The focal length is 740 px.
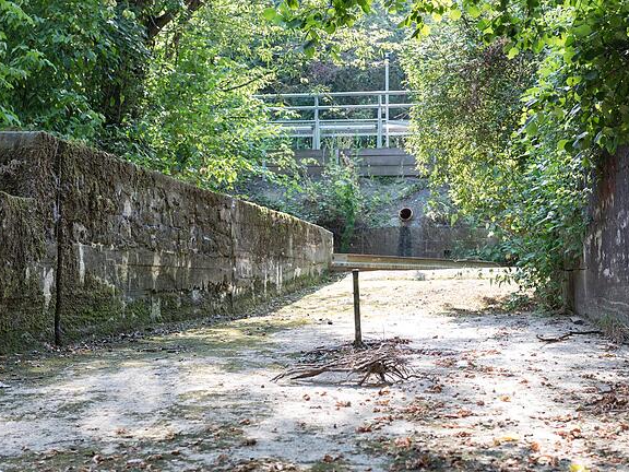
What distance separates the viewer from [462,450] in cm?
228

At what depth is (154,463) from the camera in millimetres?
2192

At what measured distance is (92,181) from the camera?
4.92 meters

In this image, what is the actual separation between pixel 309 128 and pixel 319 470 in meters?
18.9

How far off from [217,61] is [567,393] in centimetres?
812

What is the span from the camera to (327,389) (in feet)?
11.0

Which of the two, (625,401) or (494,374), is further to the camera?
(494,374)

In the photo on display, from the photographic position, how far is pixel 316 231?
12.7m

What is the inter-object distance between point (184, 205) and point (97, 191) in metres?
1.48

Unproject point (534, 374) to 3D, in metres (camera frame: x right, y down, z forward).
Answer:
(1.12, 0.70, 3.73)

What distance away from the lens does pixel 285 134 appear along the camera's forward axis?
14237 millimetres

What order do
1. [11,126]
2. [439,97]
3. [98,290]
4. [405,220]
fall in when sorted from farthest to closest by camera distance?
[405,220] > [439,97] > [11,126] > [98,290]

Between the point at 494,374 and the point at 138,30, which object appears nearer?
the point at 494,374

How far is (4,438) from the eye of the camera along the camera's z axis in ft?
8.19

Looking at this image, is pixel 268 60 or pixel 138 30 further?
pixel 268 60

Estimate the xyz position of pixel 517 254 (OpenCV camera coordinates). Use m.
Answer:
(2.13, 0.19, 7.72)

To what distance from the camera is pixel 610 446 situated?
2311mm

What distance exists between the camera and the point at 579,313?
664cm

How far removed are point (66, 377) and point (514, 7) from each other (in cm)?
377

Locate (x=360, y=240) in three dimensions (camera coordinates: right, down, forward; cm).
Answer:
(116, 12, 1843)

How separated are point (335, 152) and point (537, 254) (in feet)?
42.5

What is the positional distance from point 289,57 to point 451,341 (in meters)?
9.69

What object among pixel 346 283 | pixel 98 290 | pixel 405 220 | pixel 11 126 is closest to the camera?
pixel 98 290
